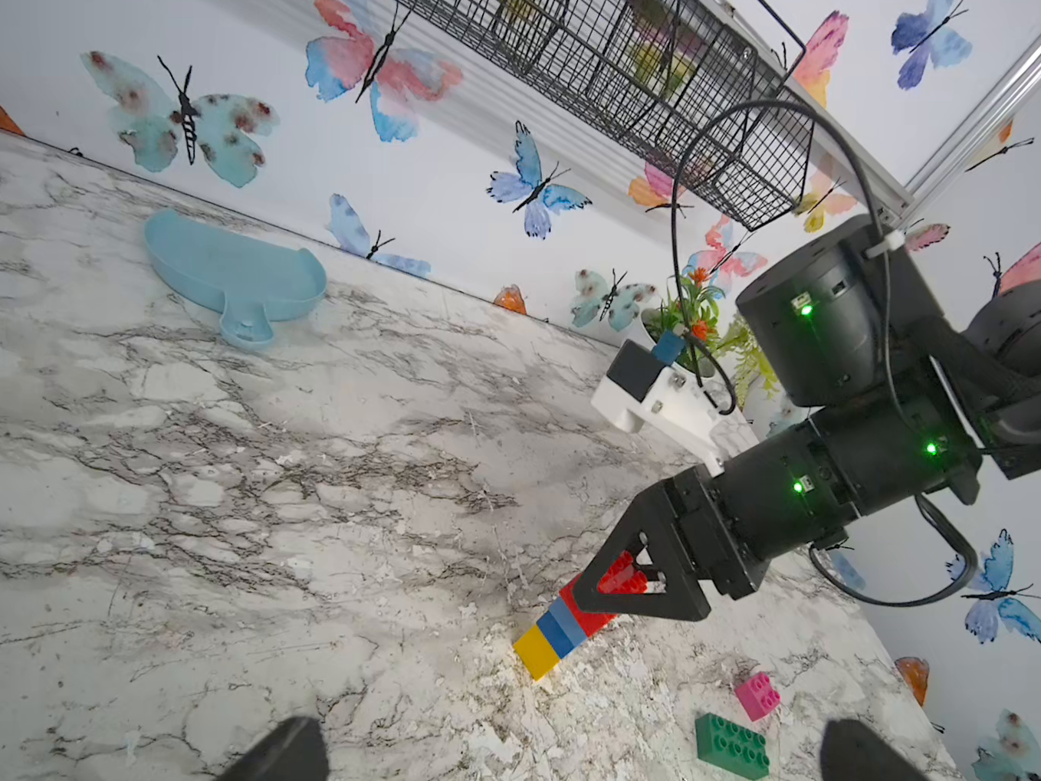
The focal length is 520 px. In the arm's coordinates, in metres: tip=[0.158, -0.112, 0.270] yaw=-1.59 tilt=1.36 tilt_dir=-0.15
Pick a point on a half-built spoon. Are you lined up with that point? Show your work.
Half-built spoon: pixel (566, 625)
Going straight down, the gripper lands: below the image
Gap right in the image ~ 0.119 m
Gap up in the image ~ 0.160 m
Image right, in the arm's axes = (cos(yaw), sin(yaw)) = (cos(-1.59), sin(-1.59)) = (-0.019, -1.000)
Image up, in the arm's axes = (-sin(yaw), cos(yaw)) = (1.000, -0.019)
Move = gap right * image right + gap up * image up = 0.119 * (-0.019, -1.000) + 0.160 * (1.000, -0.019) = (0.158, -0.122) m
Target = tip + move = (0.158, -0.112) + (0.158, -0.122) = (0.316, -0.234) m
Distance to move = sqrt(0.158**2 + (-0.122)**2) = 0.200 m
Lined up (within 0.02 m)? 0.200 >= 0.02, so no
